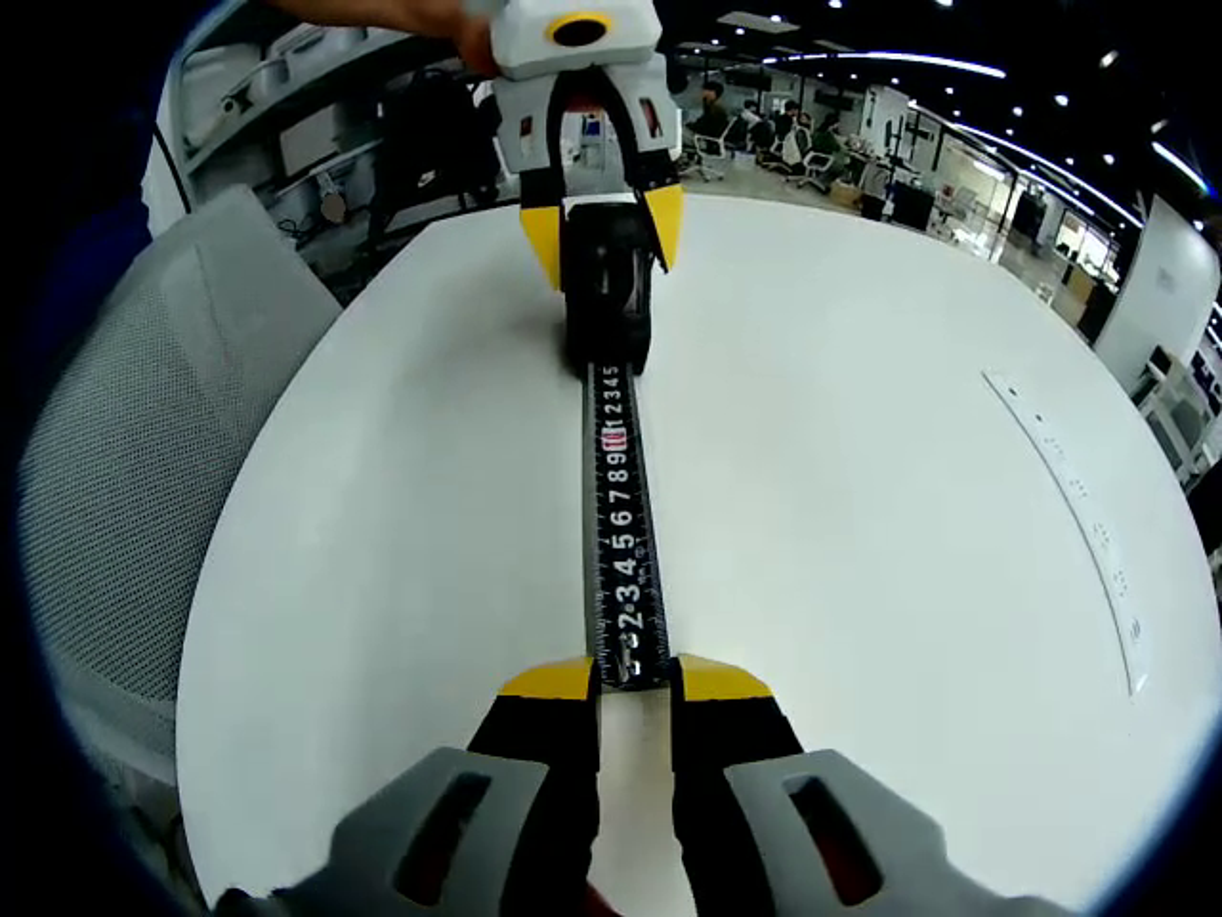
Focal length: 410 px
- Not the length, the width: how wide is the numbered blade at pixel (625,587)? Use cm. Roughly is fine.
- 2 centimeters.
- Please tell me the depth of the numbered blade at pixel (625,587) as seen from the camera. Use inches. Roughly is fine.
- 5 inches.
